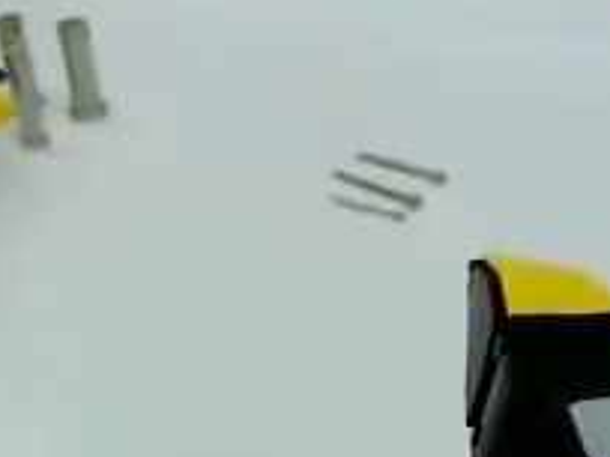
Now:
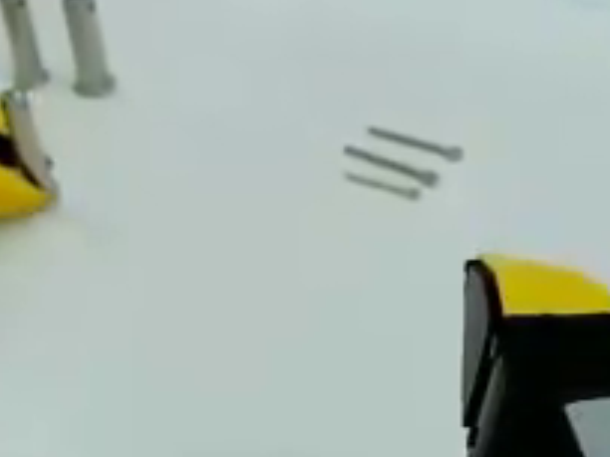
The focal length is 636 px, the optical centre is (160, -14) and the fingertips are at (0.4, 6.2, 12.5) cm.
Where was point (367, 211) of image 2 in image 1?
[356, 234]
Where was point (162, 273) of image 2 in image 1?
[154, 292]
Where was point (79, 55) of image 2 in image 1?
[73, 81]
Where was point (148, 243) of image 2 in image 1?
[139, 263]
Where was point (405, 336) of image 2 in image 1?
[392, 353]
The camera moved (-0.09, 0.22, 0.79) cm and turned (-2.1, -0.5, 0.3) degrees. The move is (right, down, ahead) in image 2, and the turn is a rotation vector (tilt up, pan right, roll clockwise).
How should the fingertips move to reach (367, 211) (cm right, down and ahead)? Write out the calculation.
Same point in image 1: (356, 234)
Lens distortion: too large to triangulate
Estimated depth ≈ 26.4 cm
Right of the camera ≈ 9.4 cm
Down from the camera ≈ 10.2 cm
Offset = (right, down, depth) − fingertips = (9.4, 10.2, 26.4) − (0.4, 6.2, 12.5) = (9.0, 4.0, 13.9) cm
Is that point where the fingertips would close? no
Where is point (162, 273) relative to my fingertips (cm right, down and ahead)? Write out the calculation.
Same point in image 1: (154, 292)
Lens distortion: too large to triangulate
Estimated depth ≈ 24.8 cm
Right of the camera ≈ 0.1 cm
Down from the camera ≈ 12.1 cm
Offset = (right, down, depth) − fingertips = (0.1, 12.1, 24.8) − (0.4, 6.2, 12.5) = (-0.3, 5.9, 12.3) cm
Is that point where the fingertips would close? no
